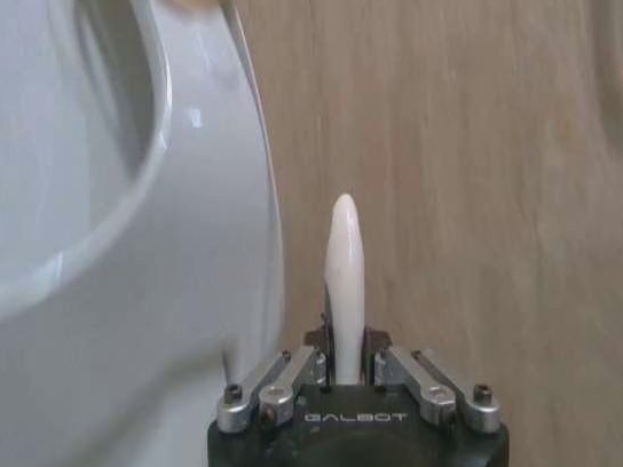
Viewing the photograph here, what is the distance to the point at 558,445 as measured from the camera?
0.380 metres

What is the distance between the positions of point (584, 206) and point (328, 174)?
302 mm

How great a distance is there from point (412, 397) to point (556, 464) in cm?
36.1

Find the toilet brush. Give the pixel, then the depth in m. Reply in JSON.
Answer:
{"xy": [344, 278], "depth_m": 0.170}

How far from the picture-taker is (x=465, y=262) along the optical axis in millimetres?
428

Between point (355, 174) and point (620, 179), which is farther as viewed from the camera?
point (355, 174)

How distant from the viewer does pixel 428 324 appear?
447 mm

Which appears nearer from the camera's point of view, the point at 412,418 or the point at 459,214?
the point at 412,418

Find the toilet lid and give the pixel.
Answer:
[191, 222]

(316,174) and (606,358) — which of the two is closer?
(606,358)

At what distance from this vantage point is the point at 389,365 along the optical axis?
15.3 cm

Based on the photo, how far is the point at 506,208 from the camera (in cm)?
40.7

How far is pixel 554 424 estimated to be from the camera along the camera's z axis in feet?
1.253

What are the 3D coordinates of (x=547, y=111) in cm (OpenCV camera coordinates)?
(25.6, -9.9, 38.8)

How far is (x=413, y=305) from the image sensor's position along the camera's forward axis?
17.98 inches

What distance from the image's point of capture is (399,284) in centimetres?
46.6

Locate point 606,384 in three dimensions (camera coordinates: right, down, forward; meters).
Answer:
(0.298, 0.114, 0.360)

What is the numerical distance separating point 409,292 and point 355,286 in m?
0.308

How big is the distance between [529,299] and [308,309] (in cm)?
28.0
